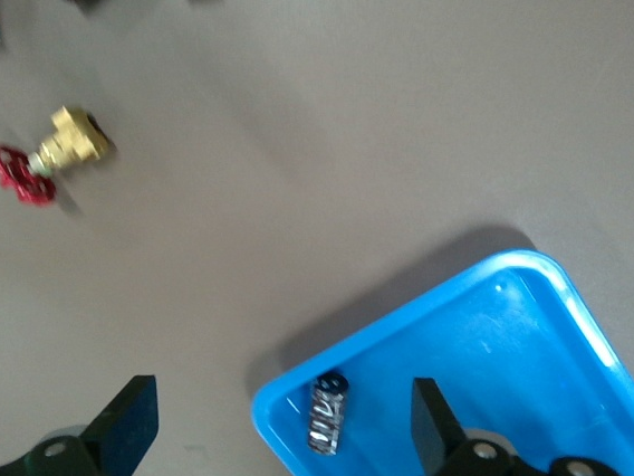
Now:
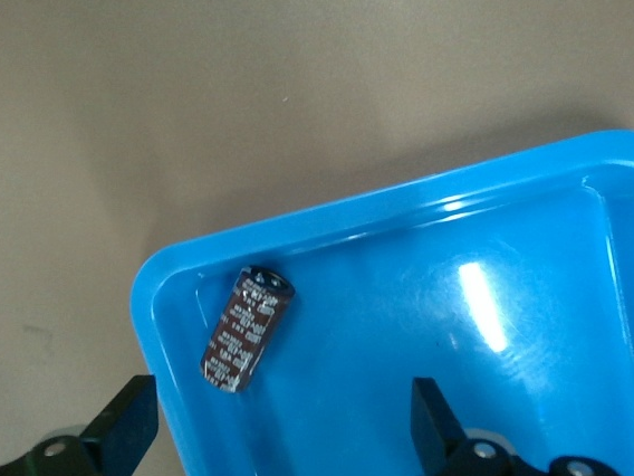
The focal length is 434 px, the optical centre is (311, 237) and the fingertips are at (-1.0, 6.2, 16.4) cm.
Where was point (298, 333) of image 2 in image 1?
[359, 403]
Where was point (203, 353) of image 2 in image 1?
[307, 437]
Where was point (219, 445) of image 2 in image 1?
out of view
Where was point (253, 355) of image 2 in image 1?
[338, 430]
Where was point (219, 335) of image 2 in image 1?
[312, 425]
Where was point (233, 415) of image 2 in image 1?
[339, 467]
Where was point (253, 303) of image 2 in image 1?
[327, 402]
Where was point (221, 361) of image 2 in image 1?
[319, 439]
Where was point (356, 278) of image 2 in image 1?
[384, 363]
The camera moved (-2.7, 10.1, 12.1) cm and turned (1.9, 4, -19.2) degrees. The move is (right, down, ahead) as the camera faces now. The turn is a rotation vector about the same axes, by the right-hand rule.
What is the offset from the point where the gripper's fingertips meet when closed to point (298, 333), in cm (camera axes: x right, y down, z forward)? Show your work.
Same point in image 1: (359, 403)
Lens distortion: small
With the camera's turn undone = (359, 403) rotated by (-1.9, -4, 19.2) degrees = (269, 421)
Disparity in y = 421 - 333 = 88 px
Pixels from centre = 421 - 237 = 184 px
Depth = (focal length * move down - pixels from centre * move ahead) / disparity = (434 * 10.1 - 184 * 12.1) / 88 = (4383.4 - 2226.4) / 88 = 2157 / 88 = 24.5 cm
Right of the camera = (x - centre x) * depth / focal length = (298 - 311) * 24.5 / 434 = -0.7 cm
Down from the camera = (y - centre y) * depth / focal length = (333 - 237) * 24.5 / 434 = 5.4 cm
From the fingertips = (right, down, depth) - fingertips = (-0.7, 5.4, 24.5) - (-1.0, 6.2, 16.4) = (0.3, -0.8, 8.1) cm
Would closing now pinch that exact spot? no
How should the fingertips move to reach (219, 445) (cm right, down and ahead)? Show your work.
Same point in image 1: out of view, so can't triangulate
Depth ~ 24.3 cm
Right of the camera = (x - centre x) * depth / focal length = (219 - 311) * 24.3 / 434 = -5.2 cm
Down from the camera = (y - centre y) * depth / focal length = (445 - 237) * 24.3 / 434 = 11.6 cm
From the fingertips = (right, down, depth) - fingertips = (-5.2, 11.6, 24.3) - (-1.0, 6.2, 16.4) = (-4.2, 5.4, 7.9) cm
Would closing now pinch that exact spot? no
